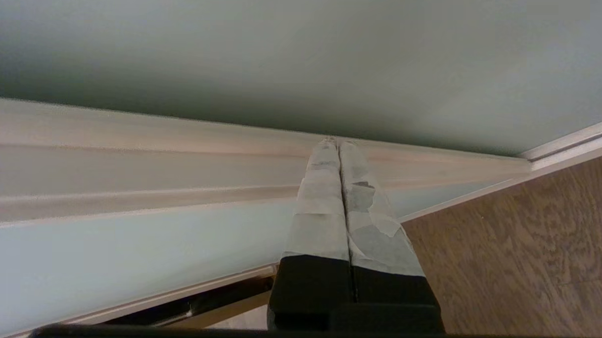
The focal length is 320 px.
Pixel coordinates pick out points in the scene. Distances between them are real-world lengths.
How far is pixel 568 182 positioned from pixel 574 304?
0.262m

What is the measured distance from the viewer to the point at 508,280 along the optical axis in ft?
2.431

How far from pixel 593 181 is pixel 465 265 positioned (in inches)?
13.14

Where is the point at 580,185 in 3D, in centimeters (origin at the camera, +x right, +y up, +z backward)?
(60.6, -3.6, -66.8)

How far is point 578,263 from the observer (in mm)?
667

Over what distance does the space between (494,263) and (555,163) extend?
28.1cm

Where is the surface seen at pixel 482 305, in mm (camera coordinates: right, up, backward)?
(453, -340, -778)

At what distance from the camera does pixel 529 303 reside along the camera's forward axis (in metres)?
0.713

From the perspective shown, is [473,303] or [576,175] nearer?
[576,175]

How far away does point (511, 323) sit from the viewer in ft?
2.406

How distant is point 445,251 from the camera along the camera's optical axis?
2.764 ft

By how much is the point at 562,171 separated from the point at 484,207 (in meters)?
0.180

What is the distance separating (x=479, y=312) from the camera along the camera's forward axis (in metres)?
0.781

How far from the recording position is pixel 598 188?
25.55 inches

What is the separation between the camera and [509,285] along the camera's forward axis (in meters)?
0.739

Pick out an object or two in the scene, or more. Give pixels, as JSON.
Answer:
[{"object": "pale frame strip", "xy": [136, 131]}]
